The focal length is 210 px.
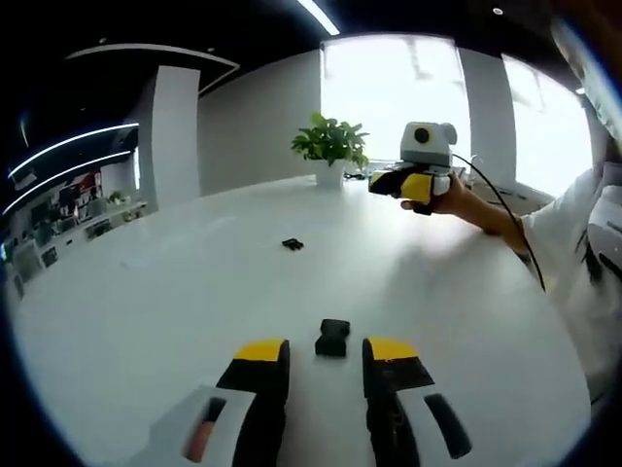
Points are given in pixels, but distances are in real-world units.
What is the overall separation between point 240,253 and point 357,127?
0.837 metres

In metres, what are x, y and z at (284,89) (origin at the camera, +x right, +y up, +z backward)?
(-0.460, 2.005, -2.096)

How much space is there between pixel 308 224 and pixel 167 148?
2.658 m

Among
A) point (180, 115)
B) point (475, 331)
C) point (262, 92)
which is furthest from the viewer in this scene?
point (262, 92)

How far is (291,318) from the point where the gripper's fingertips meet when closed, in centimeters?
4.1

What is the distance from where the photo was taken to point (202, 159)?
9.974 feet

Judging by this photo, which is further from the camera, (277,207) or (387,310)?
(277,207)

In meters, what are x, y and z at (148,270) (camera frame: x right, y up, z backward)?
(-0.256, -0.039, -0.227)

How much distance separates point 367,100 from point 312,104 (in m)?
0.662

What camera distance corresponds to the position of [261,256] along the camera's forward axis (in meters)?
0.267

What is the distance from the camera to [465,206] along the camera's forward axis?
0.935ft

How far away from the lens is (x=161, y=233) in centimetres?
38.9

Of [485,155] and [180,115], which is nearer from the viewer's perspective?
[485,155]

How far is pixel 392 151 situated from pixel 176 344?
2.380 m

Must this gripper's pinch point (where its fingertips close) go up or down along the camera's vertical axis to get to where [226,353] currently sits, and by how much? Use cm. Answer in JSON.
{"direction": "down", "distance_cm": 2.6}

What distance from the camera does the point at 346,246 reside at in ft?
0.950

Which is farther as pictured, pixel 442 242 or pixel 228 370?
pixel 442 242

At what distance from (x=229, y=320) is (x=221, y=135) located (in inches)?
137.13

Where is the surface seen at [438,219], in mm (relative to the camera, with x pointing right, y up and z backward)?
(273, 59, -416)

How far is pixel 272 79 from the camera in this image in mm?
2075

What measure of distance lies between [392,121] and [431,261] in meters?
2.243

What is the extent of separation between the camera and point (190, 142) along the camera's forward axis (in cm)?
214.1

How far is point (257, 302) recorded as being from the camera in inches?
7.03

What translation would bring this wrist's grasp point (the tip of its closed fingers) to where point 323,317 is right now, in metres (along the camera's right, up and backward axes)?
(0.005, -0.008, -0.034)

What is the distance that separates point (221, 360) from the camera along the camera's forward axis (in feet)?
0.375

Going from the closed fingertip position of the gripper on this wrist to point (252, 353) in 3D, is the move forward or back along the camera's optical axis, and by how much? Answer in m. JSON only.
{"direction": "back", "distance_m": 0.039}

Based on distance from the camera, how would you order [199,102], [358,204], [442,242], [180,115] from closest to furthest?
[442,242] < [358,204] < [180,115] < [199,102]
